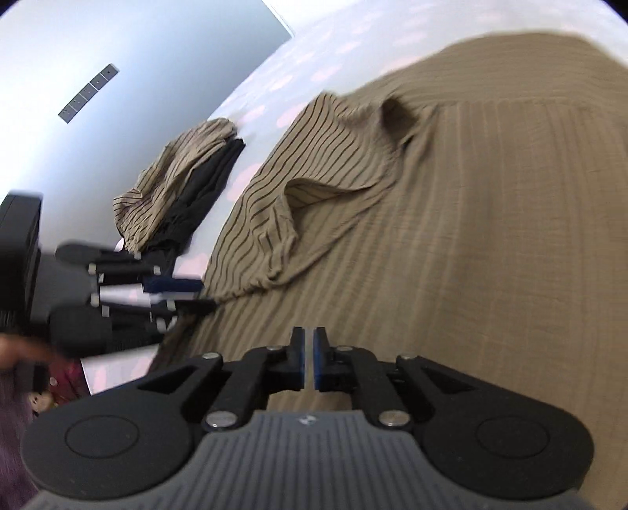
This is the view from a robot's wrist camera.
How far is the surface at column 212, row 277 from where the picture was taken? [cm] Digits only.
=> 24.4
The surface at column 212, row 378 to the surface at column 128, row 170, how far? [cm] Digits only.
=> 162.3
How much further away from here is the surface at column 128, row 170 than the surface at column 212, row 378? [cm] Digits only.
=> 120.8
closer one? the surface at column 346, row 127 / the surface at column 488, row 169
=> surface at column 488, row 169
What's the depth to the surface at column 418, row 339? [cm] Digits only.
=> 11.9
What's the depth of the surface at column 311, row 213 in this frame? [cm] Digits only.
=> 21.8
